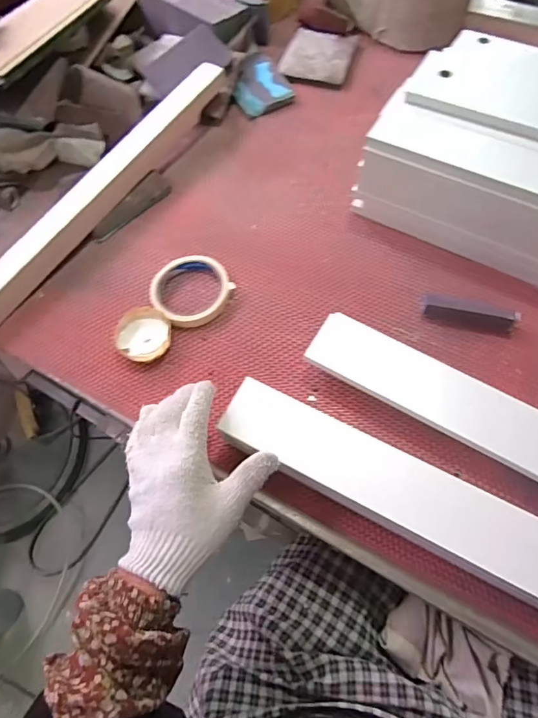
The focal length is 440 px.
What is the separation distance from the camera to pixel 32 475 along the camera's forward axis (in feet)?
3.661

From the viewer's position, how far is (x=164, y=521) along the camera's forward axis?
34.8 cm

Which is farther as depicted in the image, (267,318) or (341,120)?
(341,120)

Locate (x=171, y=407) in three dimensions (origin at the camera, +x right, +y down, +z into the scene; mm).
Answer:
(-88, 43, 399)

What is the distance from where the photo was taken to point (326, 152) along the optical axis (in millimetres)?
622

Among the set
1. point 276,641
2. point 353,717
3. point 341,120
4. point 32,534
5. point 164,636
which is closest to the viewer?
point 164,636

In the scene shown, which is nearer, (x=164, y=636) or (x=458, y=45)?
(x=164, y=636)

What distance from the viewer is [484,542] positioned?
14.41 inches

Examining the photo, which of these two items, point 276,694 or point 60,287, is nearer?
point 276,694

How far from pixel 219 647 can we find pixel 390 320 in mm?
405

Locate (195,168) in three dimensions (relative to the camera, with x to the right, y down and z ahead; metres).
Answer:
(-0.104, -0.269, 0.623)

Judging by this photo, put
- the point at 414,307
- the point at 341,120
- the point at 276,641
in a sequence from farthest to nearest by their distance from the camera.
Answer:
1. the point at 341,120
2. the point at 414,307
3. the point at 276,641

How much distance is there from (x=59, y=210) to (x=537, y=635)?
0.669m

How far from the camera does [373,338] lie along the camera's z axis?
468 mm

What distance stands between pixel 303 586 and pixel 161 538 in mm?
195

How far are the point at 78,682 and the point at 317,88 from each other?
76.4 cm

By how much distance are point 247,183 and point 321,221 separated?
4.77 inches

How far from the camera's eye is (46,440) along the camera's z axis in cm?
114.2

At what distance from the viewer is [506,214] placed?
0.493 meters

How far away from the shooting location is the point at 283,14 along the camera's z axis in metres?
0.775

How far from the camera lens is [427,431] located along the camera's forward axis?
1.478ft

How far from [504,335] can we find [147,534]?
414mm

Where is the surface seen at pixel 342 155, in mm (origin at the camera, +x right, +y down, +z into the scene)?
(102, -284, 616)
